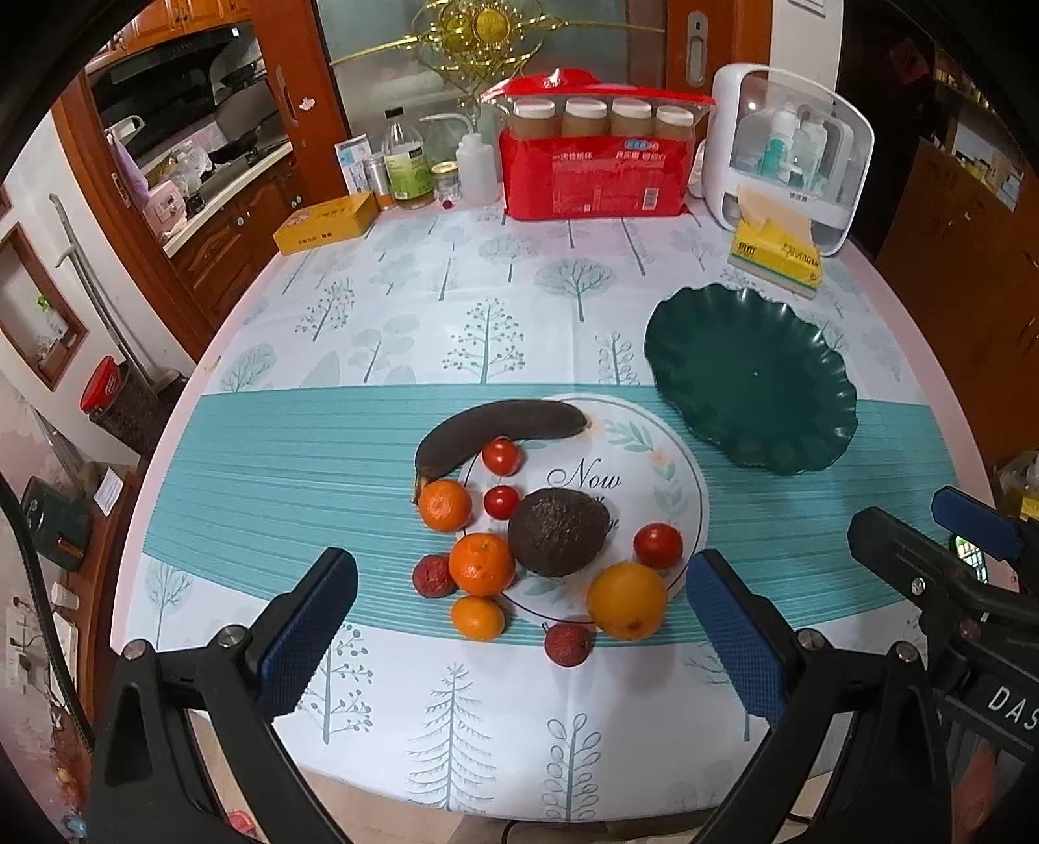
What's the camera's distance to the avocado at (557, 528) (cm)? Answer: 23.9
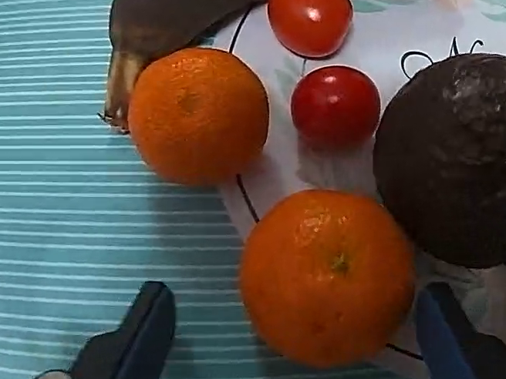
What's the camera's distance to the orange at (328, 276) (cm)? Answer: 10.3
